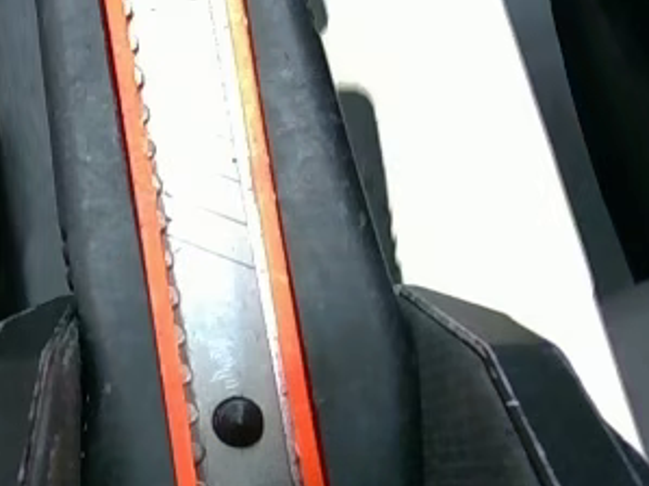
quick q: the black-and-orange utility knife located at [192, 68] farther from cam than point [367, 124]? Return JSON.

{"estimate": false}

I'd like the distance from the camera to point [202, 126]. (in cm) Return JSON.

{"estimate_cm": 9.6}

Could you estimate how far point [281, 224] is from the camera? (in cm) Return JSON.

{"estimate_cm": 9.3}

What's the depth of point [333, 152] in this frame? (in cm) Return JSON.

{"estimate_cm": 9.8}

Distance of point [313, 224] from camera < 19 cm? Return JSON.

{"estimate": true}

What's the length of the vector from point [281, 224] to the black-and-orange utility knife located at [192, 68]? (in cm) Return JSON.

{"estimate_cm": 2.1}

